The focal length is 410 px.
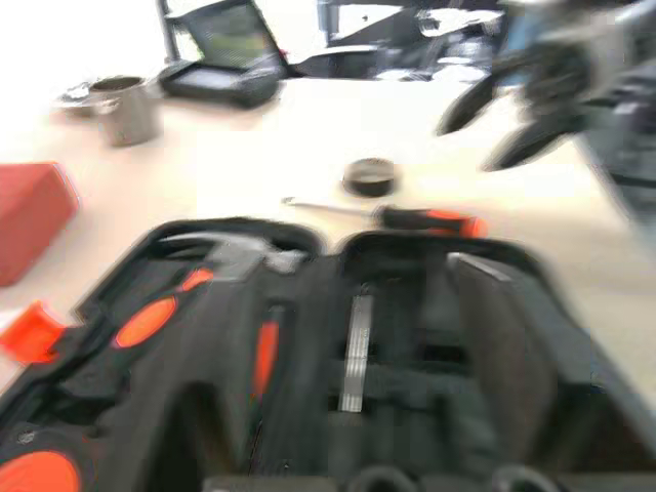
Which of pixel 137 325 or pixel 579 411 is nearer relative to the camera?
pixel 579 411

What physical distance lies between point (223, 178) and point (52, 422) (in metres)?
0.292

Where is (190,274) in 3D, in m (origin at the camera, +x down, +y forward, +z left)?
(0.017, 0.276, 0.092)

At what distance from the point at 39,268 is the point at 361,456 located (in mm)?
307

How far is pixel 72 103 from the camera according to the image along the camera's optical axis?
60.3 cm

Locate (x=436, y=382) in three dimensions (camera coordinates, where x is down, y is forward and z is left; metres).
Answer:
(0.069, 0.209, -0.057)

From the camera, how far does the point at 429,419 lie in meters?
0.195

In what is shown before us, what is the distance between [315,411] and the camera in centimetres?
19.5

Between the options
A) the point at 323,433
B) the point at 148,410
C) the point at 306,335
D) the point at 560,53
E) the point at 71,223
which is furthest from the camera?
the point at 71,223

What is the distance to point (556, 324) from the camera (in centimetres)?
6.9

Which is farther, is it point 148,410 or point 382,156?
point 382,156

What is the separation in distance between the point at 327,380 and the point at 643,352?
0.638ft

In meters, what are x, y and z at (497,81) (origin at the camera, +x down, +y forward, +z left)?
(-0.141, 0.337, -0.144)

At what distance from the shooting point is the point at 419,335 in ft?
0.765

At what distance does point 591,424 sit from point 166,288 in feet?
0.816

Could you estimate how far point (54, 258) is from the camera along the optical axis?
13.56 inches

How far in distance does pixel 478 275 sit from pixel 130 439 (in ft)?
0.239

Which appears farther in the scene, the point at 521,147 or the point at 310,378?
the point at 521,147

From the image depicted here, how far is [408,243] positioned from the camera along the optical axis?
297 millimetres

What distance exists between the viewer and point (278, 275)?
0.275 metres

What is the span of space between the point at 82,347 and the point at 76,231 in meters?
0.190

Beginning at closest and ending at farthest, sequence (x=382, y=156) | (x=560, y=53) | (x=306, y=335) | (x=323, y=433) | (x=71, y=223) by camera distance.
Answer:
1. (x=323, y=433)
2. (x=306, y=335)
3. (x=560, y=53)
4. (x=71, y=223)
5. (x=382, y=156)

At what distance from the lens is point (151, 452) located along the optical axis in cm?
5.9
